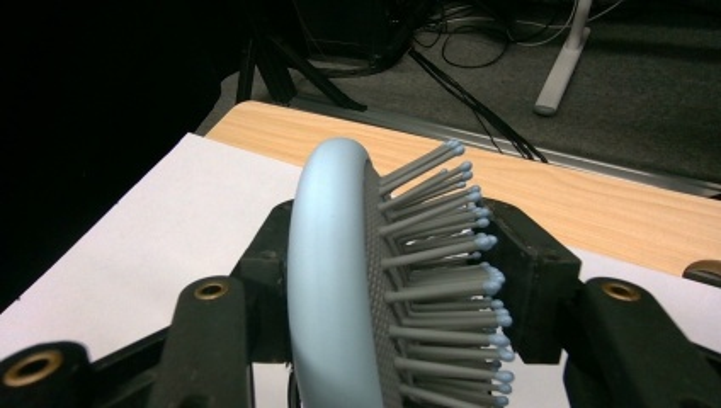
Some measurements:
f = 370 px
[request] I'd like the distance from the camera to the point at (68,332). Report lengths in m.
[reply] I'd say 0.328 m.
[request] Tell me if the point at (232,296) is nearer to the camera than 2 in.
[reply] no
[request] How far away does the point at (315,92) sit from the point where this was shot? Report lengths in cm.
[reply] It's 157.9 cm away.
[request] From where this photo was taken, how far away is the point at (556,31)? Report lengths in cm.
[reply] It's roughly 150.7 cm from the lens.
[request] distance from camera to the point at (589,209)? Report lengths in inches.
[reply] Estimated at 12.7 in.
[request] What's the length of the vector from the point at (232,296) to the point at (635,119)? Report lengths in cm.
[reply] Somewhere around 145.1 cm.
